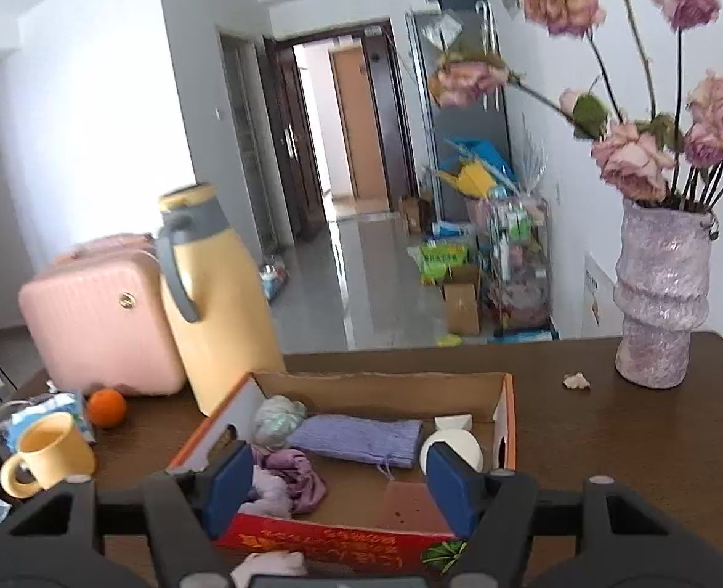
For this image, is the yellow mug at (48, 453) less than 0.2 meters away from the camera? No
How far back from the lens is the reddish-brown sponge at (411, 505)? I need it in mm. 382 millimeters
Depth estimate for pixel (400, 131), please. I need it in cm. 456.4 centimeters
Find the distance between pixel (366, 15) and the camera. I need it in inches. 160.1 inches
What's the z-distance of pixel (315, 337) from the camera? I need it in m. 2.621 meters
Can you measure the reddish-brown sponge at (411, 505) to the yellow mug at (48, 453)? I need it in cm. 45.6 centimeters
